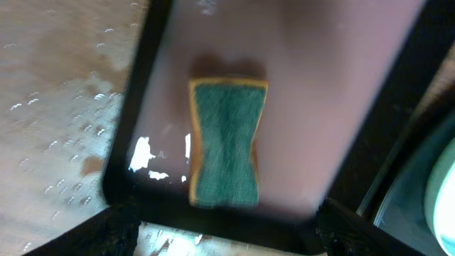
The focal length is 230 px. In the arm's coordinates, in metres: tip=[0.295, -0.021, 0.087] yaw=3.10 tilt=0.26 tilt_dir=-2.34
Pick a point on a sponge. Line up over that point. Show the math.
Sponge: at (226, 98)
Spot straight below the gripper: (210, 150)
Gap right in the picture ≈ 0.010 m
Gap up in the picture ≈ 0.036 m
Picture right, in the arm's axes = (cos(yaw), sin(yaw)) = (cos(3.10), sin(3.10)) = (-0.999, 0.042)
Picture up, in the arm's axes = (-sin(yaw), cos(yaw)) = (-0.042, -0.999)
Move = gap right × picture right + gap up × picture up = 0.010 × (-0.999, 0.042) + 0.036 × (-0.042, -0.999) = (-0.012, -0.036) m
Goal = tip + move = (0.295, -0.021) + (-0.012, -0.036) = (0.283, -0.057) m
Distance to move = √((-0.012)² + (-0.036)²) = 0.038 m
Lined up to begin with (within 0.02 m)? 0.038 ≥ 0.02, so no
